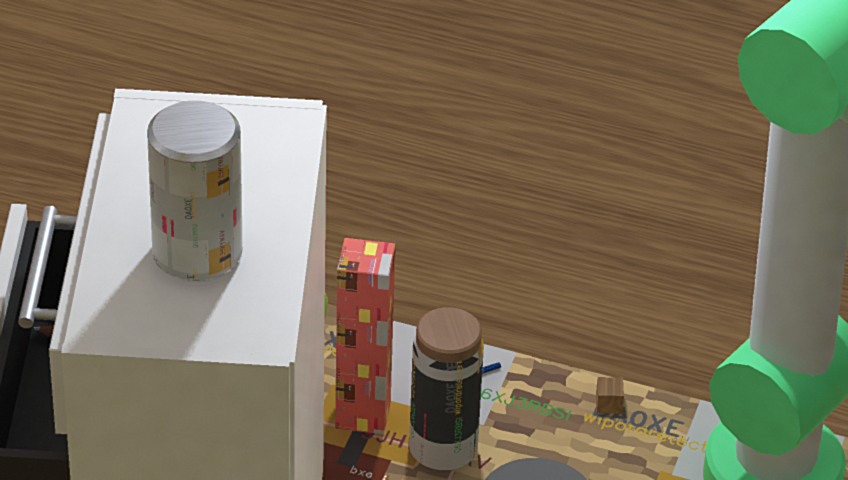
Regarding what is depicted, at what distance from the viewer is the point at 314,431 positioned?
8.043 ft

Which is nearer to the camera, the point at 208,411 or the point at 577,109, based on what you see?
the point at 208,411

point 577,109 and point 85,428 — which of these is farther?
point 577,109

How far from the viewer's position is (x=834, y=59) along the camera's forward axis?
7.401 feet

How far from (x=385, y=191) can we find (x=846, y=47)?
1582 millimetres

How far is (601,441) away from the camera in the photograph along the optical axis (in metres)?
2.658

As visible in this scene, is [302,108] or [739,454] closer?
[302,108]

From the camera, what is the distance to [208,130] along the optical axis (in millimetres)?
2134

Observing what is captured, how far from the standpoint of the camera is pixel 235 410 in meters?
2.168

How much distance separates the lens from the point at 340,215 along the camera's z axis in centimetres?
376.8

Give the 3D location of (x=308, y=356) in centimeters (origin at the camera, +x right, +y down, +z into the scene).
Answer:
(-8.8, 8.9, 230.6)

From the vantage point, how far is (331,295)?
3661 mm

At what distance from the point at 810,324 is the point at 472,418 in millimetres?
314

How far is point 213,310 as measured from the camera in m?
2.175

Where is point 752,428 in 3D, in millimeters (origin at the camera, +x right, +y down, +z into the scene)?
(274, 157, 2529)

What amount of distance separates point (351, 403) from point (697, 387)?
1.006 metres

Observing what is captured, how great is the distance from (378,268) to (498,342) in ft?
3.574
